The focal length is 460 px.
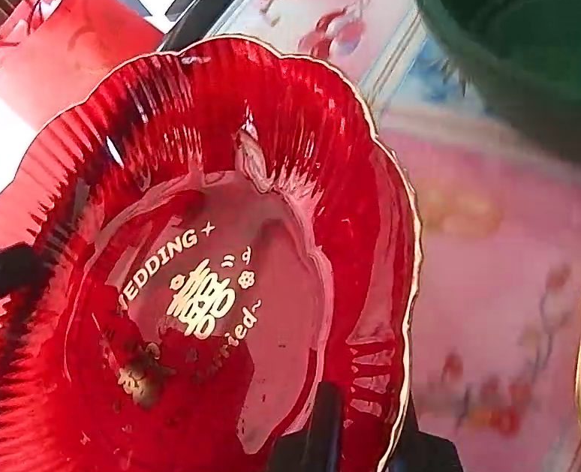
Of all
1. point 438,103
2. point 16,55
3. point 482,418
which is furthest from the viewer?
point 16,55

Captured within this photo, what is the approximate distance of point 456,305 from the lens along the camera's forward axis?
6.70 inches

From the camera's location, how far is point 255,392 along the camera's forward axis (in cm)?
15.3

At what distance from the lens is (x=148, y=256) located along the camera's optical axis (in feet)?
0.641

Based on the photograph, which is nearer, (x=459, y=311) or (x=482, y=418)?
(x=482, y=418)

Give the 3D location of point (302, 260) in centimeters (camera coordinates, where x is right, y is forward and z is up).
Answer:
(0.4, 16.0, -0.9)

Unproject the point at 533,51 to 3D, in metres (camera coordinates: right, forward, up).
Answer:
(0.122, 0.203, 0.100)

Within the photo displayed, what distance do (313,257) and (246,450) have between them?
0.233 ft

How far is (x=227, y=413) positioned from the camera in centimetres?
15.5

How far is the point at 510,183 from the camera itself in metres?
0.181

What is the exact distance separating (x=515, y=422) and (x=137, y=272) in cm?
16.4

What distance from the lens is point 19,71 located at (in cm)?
46.7

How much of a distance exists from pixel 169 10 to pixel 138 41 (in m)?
0.409

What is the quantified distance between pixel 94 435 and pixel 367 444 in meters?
0.121

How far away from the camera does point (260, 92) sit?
0.166 metres

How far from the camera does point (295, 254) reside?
6.41 inches

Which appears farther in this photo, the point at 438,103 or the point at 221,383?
the point at 438,103

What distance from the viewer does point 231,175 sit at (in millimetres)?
189

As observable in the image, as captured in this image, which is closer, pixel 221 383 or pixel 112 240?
pixel 221 383

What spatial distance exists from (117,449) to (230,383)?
2.27 inches

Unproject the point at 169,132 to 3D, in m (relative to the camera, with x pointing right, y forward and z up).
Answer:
(-0.053, 0.193, 0.045)

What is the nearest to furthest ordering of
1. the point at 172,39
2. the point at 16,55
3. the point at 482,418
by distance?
the point at 482,418 → the point at 172,39 → the point at 16,55

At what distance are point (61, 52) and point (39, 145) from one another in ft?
1.286
